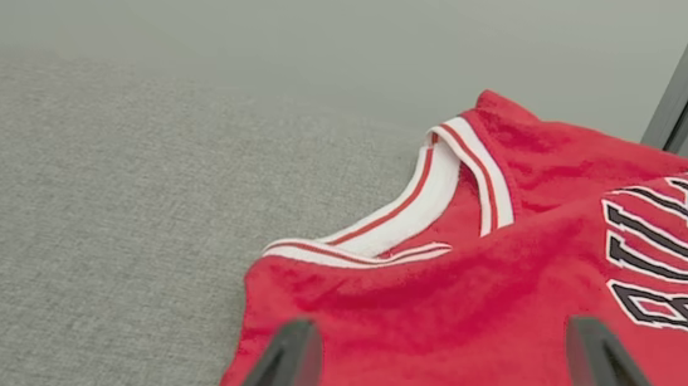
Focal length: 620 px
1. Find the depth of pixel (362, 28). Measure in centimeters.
68.2 centimeters
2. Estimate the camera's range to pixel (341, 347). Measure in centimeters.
19.6 centimeters
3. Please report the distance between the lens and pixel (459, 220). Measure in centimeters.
27.9 centimeters
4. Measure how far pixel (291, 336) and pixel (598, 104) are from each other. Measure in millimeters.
647 millimeters
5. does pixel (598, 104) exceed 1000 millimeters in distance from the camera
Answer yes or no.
no
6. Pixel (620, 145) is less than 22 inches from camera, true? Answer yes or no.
yes
